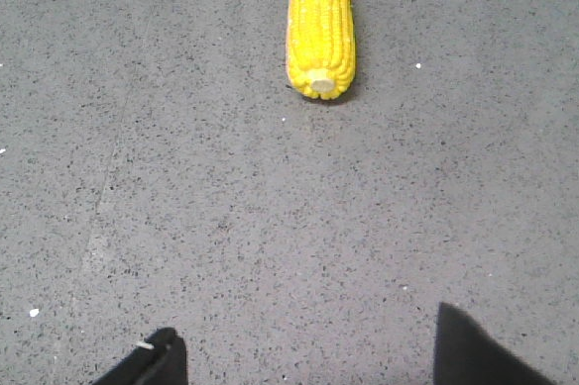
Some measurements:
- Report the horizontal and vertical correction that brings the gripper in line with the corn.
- 0.006 metres to the right and 0.071 metres up.
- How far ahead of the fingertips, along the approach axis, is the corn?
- About 0.273 metres.
